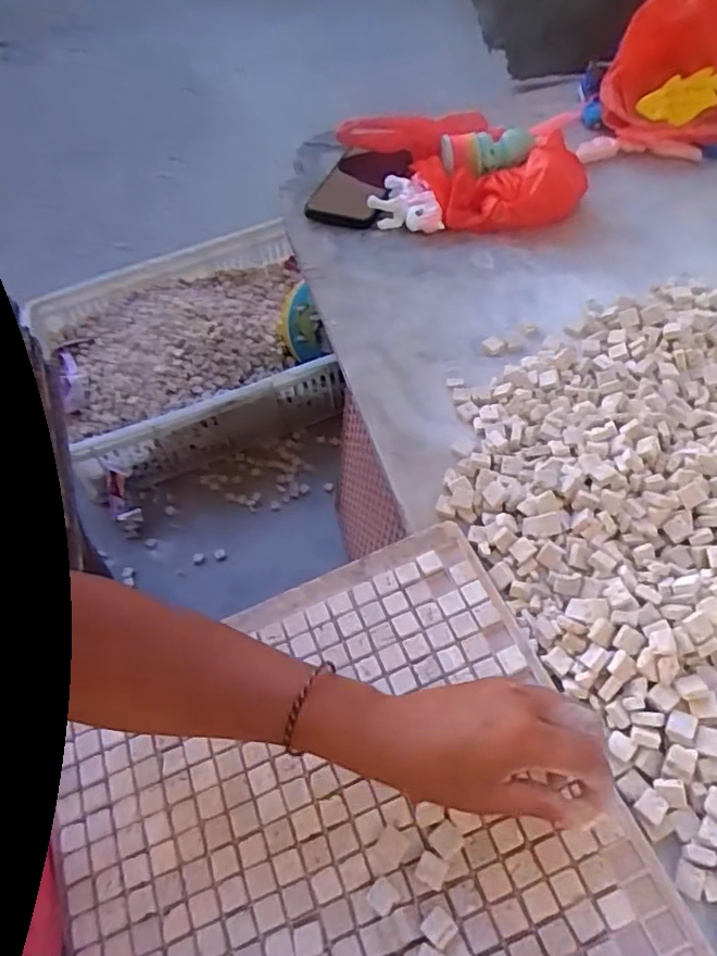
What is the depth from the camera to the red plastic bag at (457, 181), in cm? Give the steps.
Edges: (347, 150), (572, 151)
Real size across the view ≈ 25.2 cm
Apparent size = √((572 − 347)² + (151 − 150)²) = 225 px
Focal length ≈ 680 px
Depth = focal length × real size ÷ apparent size = 680 × 25.2 ÷ 225 = 76.2 cm
